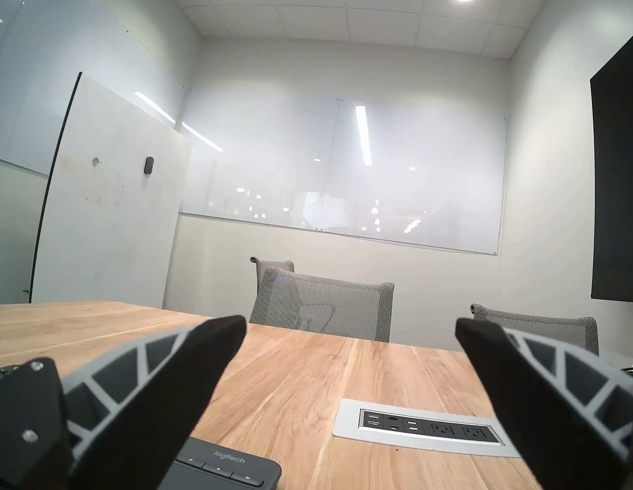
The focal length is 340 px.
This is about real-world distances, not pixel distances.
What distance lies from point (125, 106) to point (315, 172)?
4.997 ft

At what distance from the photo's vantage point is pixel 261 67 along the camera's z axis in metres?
3.125

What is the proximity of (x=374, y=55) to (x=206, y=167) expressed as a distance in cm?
189.7

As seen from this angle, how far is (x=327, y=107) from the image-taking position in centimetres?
296.4

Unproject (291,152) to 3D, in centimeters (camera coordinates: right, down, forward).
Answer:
(-23.3, -84.0, 298.0)

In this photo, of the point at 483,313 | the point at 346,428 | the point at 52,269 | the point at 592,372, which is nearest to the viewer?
the point at 592,372

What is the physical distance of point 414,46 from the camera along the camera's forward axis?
284.2 cm

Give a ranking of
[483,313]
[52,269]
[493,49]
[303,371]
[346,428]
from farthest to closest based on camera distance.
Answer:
[493,49], [52,269], [483,313], [303,371], [346,428]

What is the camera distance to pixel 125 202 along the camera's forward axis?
2.279 metres

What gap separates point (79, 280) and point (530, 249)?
2882mm

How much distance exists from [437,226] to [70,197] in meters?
2.582

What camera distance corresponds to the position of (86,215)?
199.2cm

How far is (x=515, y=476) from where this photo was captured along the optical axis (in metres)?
0.301

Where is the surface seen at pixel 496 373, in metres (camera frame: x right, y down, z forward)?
(0.048, 0.035, 0.083)

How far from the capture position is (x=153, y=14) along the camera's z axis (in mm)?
2521

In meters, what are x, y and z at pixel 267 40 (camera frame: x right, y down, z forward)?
(-0.517, -2.039, 3.146)

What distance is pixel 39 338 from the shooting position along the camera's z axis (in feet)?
1.732

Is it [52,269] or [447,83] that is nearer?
[52,269]

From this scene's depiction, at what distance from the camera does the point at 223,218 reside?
3.029 metres

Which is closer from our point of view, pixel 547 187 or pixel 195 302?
pixel 547 187

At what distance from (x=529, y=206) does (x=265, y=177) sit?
2157mm

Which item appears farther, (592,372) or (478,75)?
(478,75)

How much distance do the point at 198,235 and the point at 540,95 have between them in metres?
2.985
